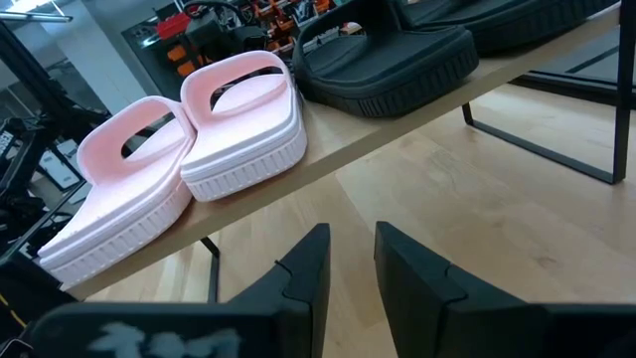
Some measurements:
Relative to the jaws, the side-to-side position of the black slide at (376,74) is two centimetres to the right.
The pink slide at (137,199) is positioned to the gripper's left.
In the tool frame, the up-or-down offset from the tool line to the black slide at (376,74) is five centimetres up.
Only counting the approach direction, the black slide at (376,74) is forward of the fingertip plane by ten centimetres.
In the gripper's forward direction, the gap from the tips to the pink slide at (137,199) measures seven centimetres.
